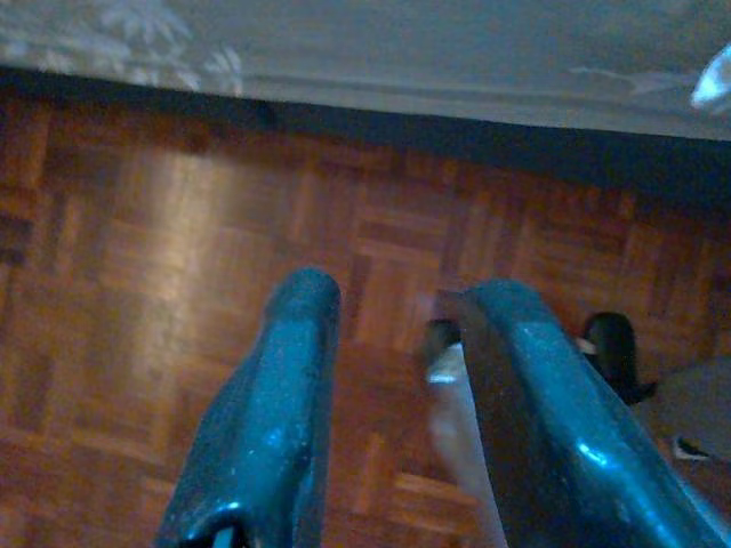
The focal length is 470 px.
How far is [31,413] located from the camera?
727 mm

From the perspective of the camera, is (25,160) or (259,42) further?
(25,160)

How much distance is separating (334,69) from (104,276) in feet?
1.76

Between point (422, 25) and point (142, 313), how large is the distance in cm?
59.7

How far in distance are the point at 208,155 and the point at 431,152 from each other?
1.079 ft

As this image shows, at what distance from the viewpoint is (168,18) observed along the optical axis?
1.189ft

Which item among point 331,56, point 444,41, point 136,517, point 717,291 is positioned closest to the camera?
point 444,41

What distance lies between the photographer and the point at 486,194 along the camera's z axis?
0.65 m

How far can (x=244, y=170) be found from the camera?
679mm

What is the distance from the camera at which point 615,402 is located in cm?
6.2

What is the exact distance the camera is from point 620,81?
313 millimetres

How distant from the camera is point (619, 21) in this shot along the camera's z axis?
0.27 meters

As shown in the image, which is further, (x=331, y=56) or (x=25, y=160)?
(x=25, y=160)

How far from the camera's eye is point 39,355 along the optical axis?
0.72 m

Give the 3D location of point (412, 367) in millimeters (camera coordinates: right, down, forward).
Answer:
(66, 137, 672)

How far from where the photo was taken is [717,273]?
2.089ft

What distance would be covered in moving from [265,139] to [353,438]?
1.514 ft

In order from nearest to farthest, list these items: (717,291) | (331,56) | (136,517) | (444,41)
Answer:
(444,41)
(331,56)
(717,291)
(136,517)

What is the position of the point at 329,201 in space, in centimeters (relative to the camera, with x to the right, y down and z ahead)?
(-5.7, -10.7, 67.4)

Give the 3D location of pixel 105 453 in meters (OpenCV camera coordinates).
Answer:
(-0.416, 0.285, 0.719)

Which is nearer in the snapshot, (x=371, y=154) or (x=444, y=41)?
(x=444, y=41)

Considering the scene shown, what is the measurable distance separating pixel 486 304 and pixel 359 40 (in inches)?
12.21

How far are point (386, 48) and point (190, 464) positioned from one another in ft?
1.12
